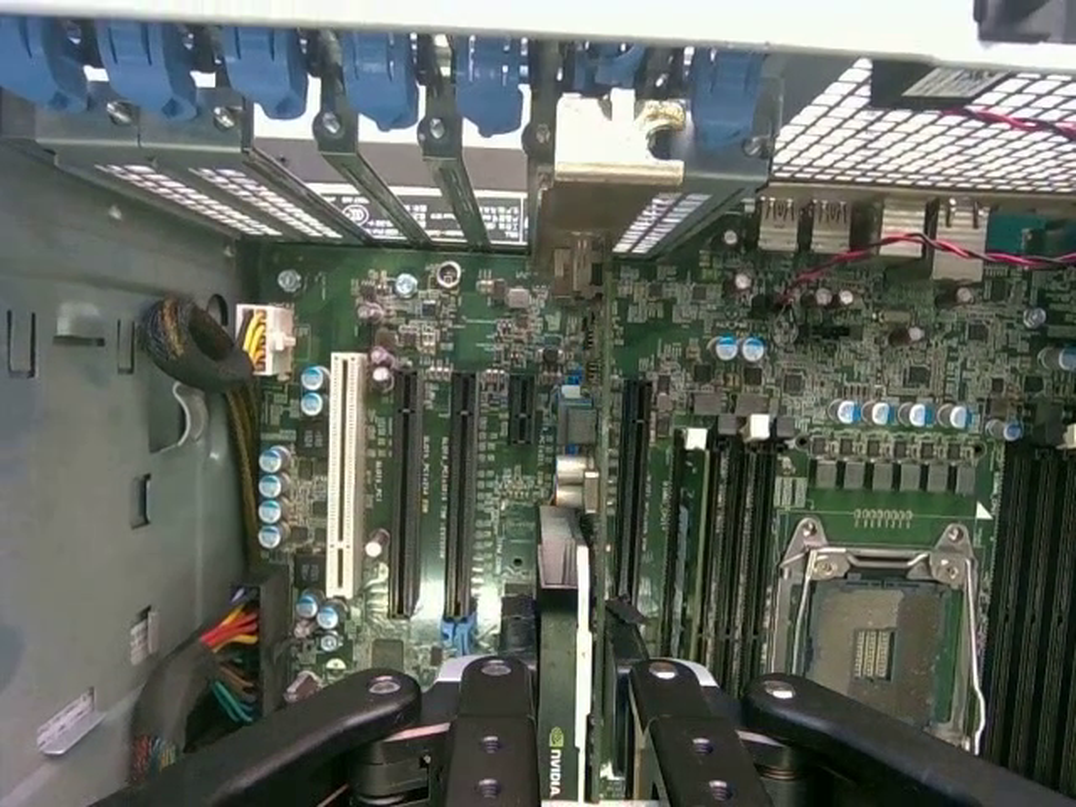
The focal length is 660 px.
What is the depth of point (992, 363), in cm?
24.1
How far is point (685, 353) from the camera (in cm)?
23.9
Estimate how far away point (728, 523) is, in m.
0.24
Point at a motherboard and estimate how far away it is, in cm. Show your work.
Location: (770, 449)
Opposite edges: (262, 456), (1001, 502)
Size in pixels = √((1001 - 262)² + (502 - 456)²) = 740 px
Actual size ≈ 27.0 cm
Depth = focal length × actual size / size in pixels = 660 × 27.0 / 740 = 24.1 cm
